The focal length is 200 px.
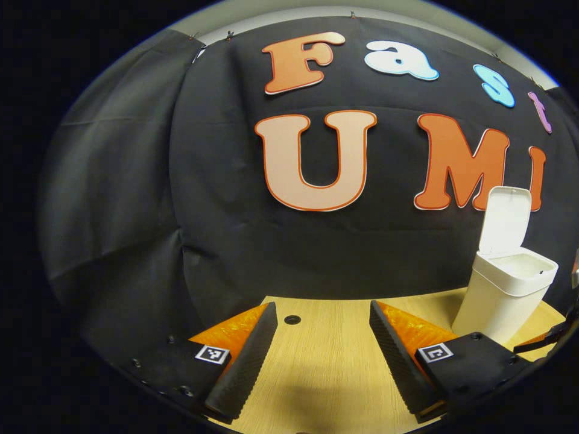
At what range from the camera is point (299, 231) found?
57.0 centimetres

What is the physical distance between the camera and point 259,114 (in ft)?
1.639

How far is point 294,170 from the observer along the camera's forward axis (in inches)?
20.23

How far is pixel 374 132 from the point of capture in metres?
0.422

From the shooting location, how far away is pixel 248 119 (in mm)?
529

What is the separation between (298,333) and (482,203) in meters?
0.722

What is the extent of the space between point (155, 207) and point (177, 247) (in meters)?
0.145

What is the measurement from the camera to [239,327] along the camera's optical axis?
4.13 inches

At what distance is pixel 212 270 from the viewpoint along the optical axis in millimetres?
559

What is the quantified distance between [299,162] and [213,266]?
43.5 centimetres

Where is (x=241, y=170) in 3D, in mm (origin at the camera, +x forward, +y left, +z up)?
(570, 152, 162)

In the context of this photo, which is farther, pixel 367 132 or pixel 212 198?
pixel 212 198

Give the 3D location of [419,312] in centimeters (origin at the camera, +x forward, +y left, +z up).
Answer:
(44.7, -40.6, -35.7)

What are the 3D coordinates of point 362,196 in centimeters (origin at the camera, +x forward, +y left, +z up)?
(48.5, -19.4, 6.3)

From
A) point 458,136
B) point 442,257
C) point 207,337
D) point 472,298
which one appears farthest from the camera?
point 442,257

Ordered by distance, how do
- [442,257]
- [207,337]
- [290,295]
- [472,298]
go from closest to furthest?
[207,337] → [472,298] → [442,257] → [290,295]

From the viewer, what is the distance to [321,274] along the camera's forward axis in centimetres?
60.1

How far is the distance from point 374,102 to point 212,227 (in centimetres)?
61.0

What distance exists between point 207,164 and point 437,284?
2.926 ft

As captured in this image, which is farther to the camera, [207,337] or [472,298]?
[472,298]

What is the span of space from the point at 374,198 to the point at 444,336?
46.2 centimetres

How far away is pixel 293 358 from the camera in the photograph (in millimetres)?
363

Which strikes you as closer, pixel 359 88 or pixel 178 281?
pixel 359 88
